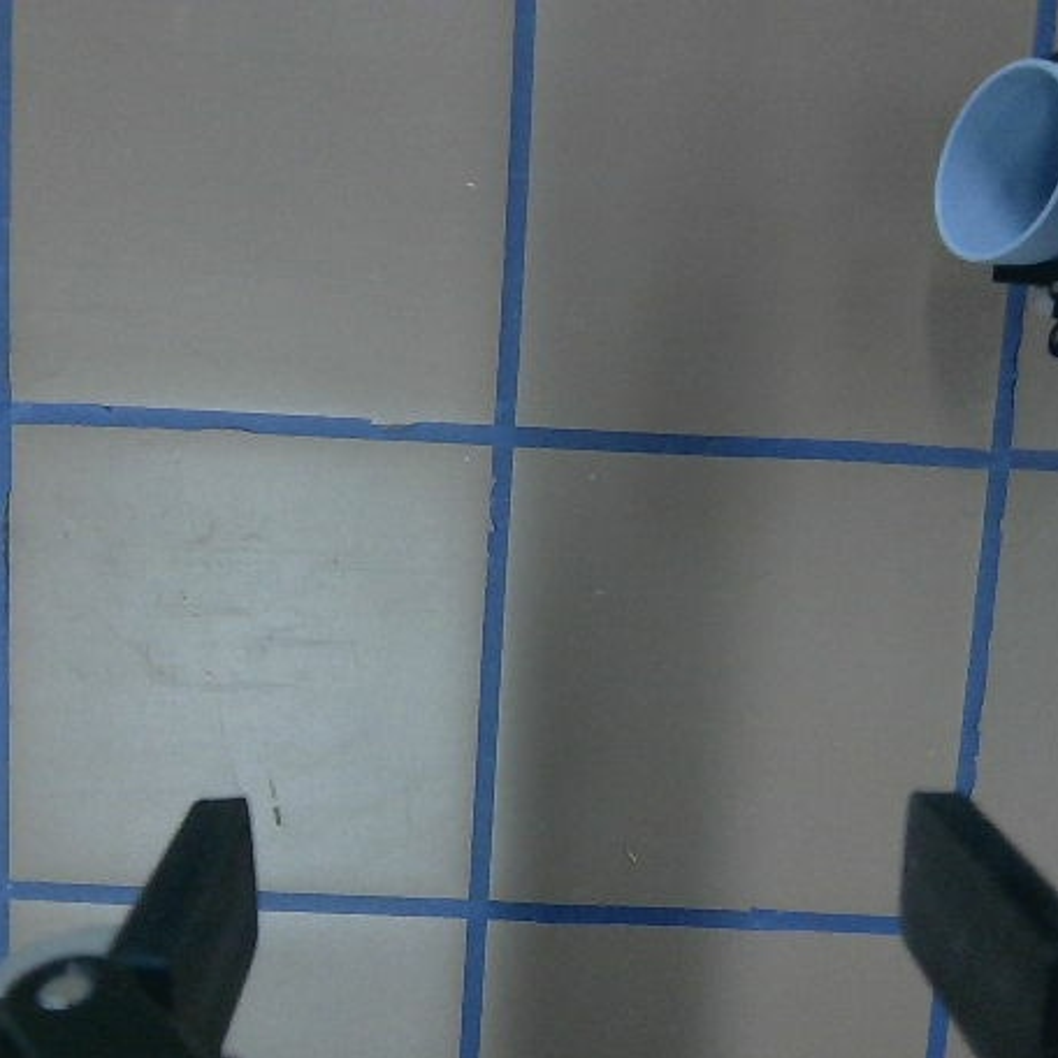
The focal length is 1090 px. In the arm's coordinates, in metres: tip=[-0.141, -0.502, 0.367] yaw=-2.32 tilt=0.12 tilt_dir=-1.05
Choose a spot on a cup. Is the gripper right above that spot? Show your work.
Cup: at (1015, 161)
Where the gripper would land: (515, 564)
Offset right in the picture ≈ 0.195 m
Offset up in the picture ≈ 0.165 m
Picture right, in the arm's axes = (cos(yaw), sin(yaw)) = (cos(-2.32), sin(-2.32)) = (-0.681, -0.732)
Picture up, in the arm's axes = (-sin(yaw), cos(yaw)) = (0.732, -0.681)
Move = offset right * picture right + offset up * picture up = 0.195 * (-0.681, -0.732) + 0.165 * (0.732, -0.681) = (-0.012, -0.255) m
New position = tip + move = (-0.141, -0.502) + (-0.012, -0.255) = (-0.153, -0.757) m
Length of the move = sqrt((-0.012)^2 + (-0.255)^2) = 0.255 m
Lined up (within 0.02 m)? 0.255 >= 0.02, so no
